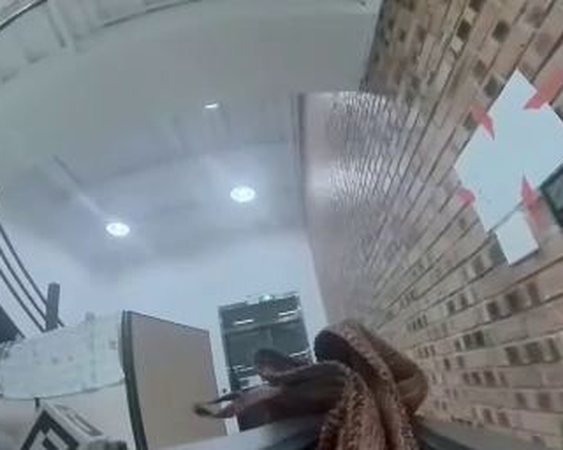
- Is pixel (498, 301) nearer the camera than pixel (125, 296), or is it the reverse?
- Pixel (498, 301).
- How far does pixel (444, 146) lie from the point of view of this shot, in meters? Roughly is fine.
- ~0.66 m.
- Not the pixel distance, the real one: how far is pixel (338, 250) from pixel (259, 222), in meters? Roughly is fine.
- ~4.43 m.
